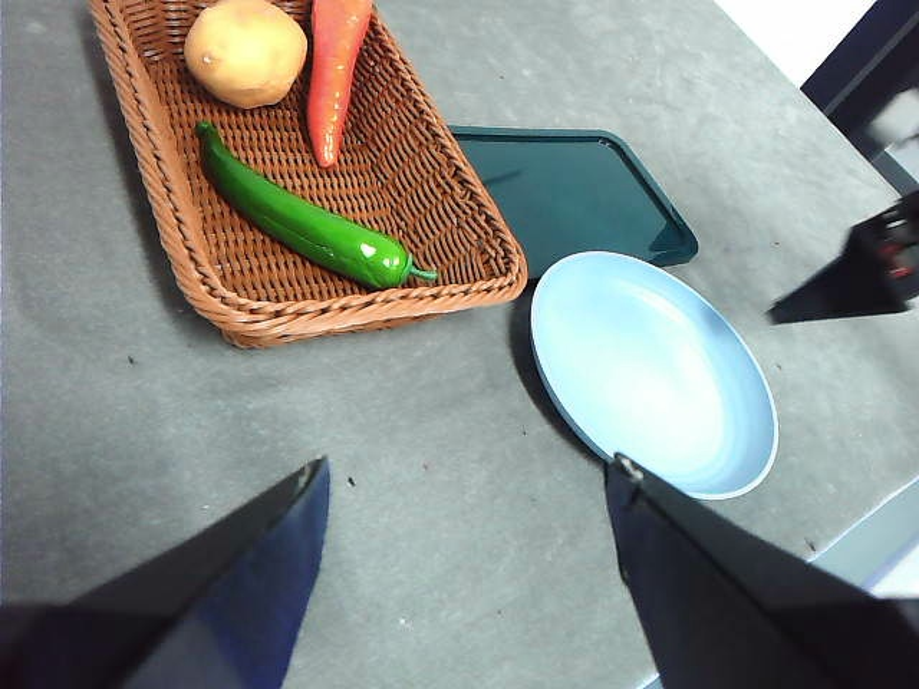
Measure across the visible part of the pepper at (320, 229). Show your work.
True size ≈ 14.1 cm
Edges: (201, 154), (404, 282)
Size in the image = √((404 − 201)² + (282 − 154)²) = 240 px
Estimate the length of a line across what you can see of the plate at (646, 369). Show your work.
True size ≈ 19.7 cm
Edges: (547, 273), (757, 483)
Size in the image = √((757 − 547)² + (483 − 273)²) = 297 px
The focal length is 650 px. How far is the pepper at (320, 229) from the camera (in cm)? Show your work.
Depth = focal length × true size ÷ size in the image = 650 × 14.1 ÷ 240 = 38.2 cm
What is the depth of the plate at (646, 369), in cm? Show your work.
Depth = focal length × true size ÷ size in the image = 650 × 19.7 ÷ 297 = 43.1 cm
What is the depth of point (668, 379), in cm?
48.1
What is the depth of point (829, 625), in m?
0.066
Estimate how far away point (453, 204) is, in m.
0.413
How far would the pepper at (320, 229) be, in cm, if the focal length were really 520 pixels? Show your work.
Depth = focal length × true size ÷ size in the image = 520 × 14.1 ÷ 240 = 30.6 cm
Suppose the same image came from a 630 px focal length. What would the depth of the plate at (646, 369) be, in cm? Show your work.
Depth = focal length × true size ÷ size in the image = 630 × 19.7 ÷ 297 = 41.8 cm
